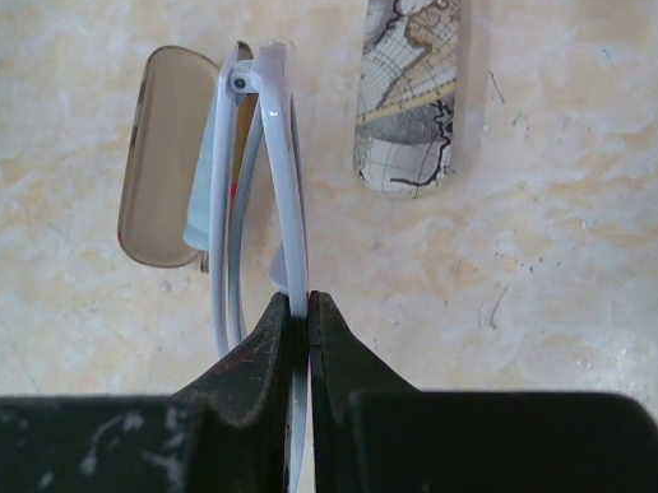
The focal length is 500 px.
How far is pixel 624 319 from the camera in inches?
11.09

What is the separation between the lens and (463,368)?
0.303m

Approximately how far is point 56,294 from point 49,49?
22.9cm

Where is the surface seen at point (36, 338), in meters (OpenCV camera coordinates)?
(-0.240, 0.075, 0.404)

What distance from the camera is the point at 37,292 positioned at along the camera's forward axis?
410mm

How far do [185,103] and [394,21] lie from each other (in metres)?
0.161

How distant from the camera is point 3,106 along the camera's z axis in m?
0.455

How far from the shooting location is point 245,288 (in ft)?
1.160

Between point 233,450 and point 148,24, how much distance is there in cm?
45.3

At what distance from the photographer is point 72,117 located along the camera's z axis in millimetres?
427

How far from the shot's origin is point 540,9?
320 mm

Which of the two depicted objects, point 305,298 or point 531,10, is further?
point 531,10

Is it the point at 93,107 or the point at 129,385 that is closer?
the point at 129,385

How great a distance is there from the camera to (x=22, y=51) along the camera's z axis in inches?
18.05

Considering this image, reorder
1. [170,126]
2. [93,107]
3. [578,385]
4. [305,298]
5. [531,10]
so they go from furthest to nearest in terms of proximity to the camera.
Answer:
[93,107] > [170,126] > [531,10] > [578,385] > [305,298]

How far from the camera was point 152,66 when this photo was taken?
34.2 centimetres

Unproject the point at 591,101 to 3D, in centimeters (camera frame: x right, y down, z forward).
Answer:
(16.0, -8.9, 30.3)

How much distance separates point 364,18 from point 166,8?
17.7 centimetres

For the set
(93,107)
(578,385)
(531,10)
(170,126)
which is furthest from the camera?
(93,107)

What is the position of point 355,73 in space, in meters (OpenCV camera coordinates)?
(0.019, -0.123, 0.352)

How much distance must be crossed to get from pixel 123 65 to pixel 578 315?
0.396 m

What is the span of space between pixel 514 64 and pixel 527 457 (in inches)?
13.13

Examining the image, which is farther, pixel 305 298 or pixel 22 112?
pixel 22 112
